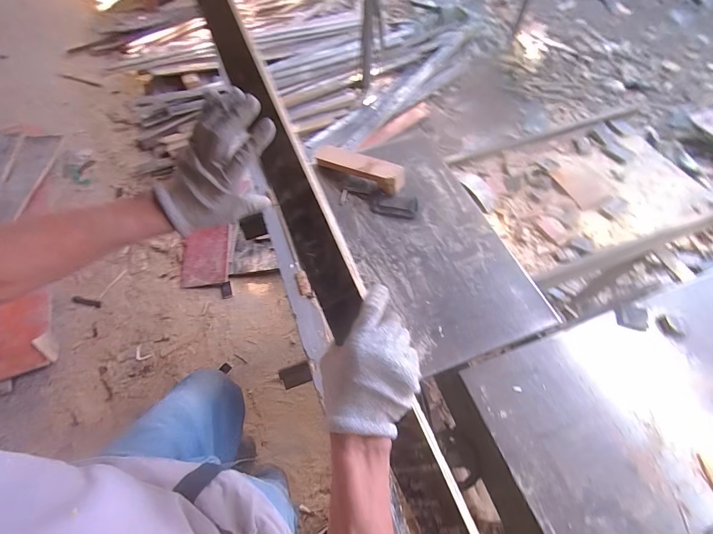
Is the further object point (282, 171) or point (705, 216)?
point (705, 216)

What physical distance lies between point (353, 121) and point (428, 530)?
7.588 ft

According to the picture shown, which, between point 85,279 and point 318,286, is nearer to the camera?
point 318,286

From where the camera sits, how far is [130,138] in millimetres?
2311

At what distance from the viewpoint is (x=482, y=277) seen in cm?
86.8

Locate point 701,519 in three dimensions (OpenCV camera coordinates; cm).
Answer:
(60.1, 43.9, 60.1)

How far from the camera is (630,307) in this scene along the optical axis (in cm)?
79.7

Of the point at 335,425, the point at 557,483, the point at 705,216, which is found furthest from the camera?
the point at 705,216

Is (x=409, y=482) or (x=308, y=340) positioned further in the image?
(x=308, y=340)

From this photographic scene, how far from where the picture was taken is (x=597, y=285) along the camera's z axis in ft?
4.470

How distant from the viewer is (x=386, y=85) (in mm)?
2496

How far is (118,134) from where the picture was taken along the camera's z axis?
91.13 inches

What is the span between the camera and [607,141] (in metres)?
1.208

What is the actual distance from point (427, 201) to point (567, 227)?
16.71 inches

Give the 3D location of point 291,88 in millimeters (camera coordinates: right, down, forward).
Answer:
(-472, -1303, 2518)

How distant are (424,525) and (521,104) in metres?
2.612

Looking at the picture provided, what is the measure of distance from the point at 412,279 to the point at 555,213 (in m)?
0.537

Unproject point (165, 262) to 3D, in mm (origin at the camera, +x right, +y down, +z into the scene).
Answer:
(-1030, -26, 1863)

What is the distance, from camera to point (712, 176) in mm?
2006

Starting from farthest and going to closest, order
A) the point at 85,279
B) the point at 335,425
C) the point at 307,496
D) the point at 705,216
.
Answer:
the point at 85,279 → the point at 307,496 → the point at 705,216 → the point at 335,425

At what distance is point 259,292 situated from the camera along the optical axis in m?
1.767

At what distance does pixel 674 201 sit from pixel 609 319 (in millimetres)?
610

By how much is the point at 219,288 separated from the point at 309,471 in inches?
37.96
